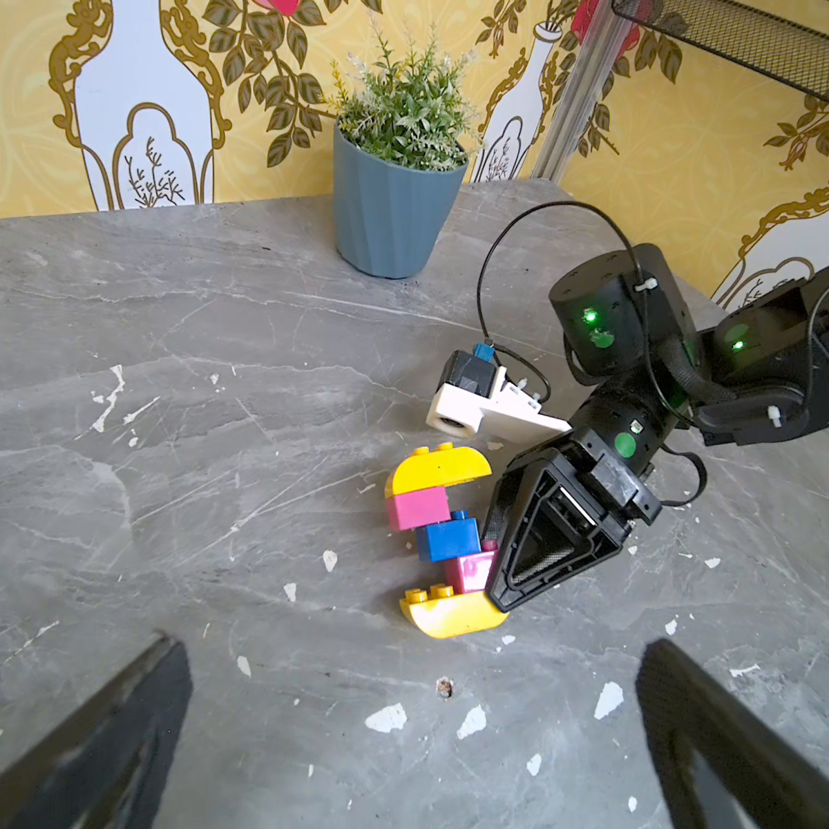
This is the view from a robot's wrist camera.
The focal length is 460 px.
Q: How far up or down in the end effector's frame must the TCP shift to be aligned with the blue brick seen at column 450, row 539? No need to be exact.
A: down 93 mm
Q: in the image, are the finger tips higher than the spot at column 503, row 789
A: yes
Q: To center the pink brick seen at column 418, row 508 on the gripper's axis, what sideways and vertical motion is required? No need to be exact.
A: right 7 mm; down 79 mm
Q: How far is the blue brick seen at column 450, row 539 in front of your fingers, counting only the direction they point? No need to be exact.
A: ~136 mm
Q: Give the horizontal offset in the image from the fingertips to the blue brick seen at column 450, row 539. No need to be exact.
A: right 25 mm
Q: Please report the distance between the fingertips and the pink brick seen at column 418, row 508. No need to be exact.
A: ~164 mm
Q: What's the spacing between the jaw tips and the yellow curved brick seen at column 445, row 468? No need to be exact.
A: ~171 mm
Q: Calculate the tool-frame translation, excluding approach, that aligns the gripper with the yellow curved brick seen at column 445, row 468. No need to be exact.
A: right 23 mm; down 63 mm
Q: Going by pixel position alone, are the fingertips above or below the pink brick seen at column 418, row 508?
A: below
